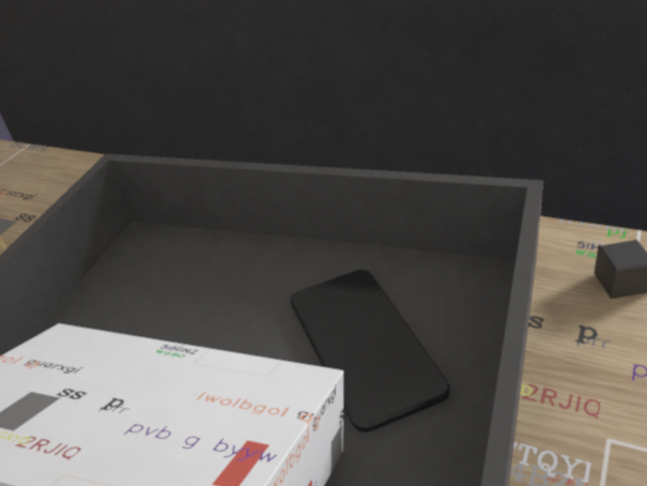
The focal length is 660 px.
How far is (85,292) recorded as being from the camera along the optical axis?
58.8cm

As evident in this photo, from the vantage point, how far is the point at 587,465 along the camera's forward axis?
0.400 metres

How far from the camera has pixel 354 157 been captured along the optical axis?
41.44 inches

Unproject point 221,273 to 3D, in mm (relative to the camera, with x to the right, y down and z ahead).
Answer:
(-90, 27, 584)

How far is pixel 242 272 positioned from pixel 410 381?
196 mm

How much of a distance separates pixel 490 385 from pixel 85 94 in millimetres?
1023

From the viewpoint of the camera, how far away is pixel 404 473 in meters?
0.408

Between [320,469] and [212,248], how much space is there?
282 mm

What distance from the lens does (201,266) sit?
1.955 feet

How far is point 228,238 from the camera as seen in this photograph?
624mm

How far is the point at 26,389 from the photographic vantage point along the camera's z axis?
0.389 metres

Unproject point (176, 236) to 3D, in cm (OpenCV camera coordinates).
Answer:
(-14.1, -0.7, 63.7)

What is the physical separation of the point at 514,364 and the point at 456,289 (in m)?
0.160

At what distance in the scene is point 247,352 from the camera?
19.88 inches

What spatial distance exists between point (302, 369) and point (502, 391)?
0.121 m

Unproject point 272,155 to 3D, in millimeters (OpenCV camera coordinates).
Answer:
(-87, -148, 1124)

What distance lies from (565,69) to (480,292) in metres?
0.436

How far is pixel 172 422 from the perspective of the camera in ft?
1.164
